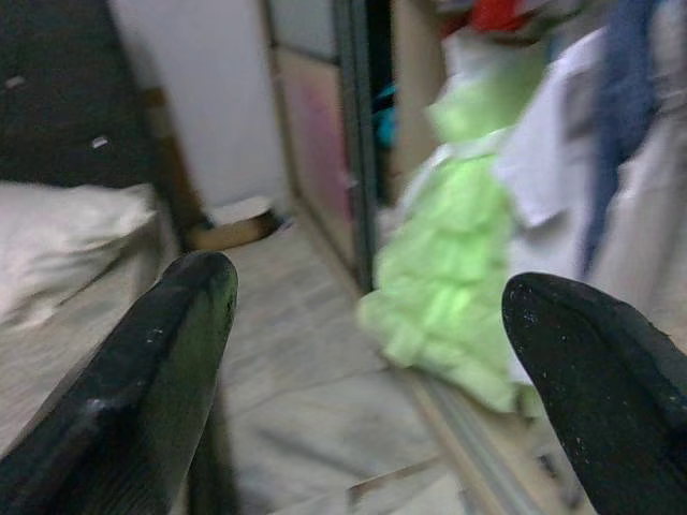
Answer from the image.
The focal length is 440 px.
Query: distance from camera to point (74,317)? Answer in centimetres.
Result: I'd say 75.3 centimetres.
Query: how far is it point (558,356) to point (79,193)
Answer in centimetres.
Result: About 100.8 centimetres apart.
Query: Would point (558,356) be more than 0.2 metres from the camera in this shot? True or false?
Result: false
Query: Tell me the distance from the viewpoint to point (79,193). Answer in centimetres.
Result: It's 88.7 centimetres away.
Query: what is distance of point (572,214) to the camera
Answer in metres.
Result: Roughly 0.571 metres from the viewpoint.
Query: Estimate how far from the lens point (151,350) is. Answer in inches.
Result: It's about 2.4 inches away.
